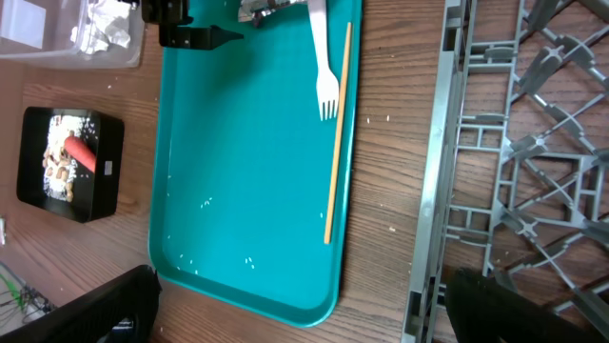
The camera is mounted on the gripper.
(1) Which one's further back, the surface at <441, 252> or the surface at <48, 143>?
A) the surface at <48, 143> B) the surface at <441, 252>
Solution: A
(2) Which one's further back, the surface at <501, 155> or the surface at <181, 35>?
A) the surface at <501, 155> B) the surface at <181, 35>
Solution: B
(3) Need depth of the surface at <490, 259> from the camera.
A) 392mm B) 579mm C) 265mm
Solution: C
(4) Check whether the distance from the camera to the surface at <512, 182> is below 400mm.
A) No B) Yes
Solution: B
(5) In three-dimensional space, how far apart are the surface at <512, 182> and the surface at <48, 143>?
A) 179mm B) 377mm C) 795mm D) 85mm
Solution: C
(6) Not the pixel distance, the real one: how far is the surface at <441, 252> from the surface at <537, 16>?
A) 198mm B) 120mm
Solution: A
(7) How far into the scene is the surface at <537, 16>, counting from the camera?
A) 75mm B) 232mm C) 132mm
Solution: B
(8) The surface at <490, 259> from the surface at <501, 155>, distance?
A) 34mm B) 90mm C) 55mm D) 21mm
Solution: B
